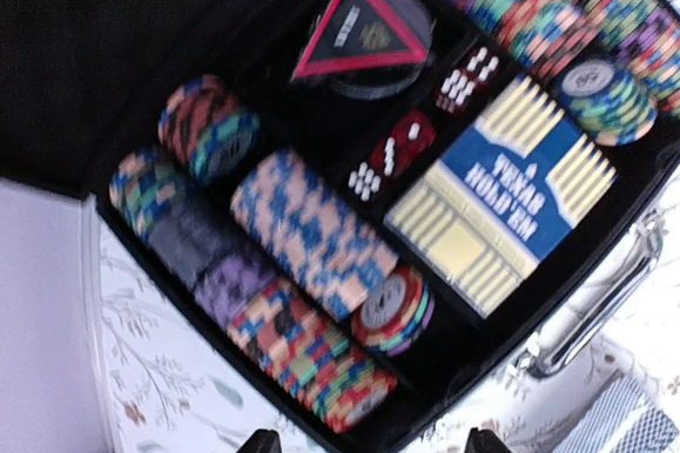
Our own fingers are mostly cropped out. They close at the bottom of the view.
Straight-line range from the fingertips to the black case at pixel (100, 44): 186 mm.
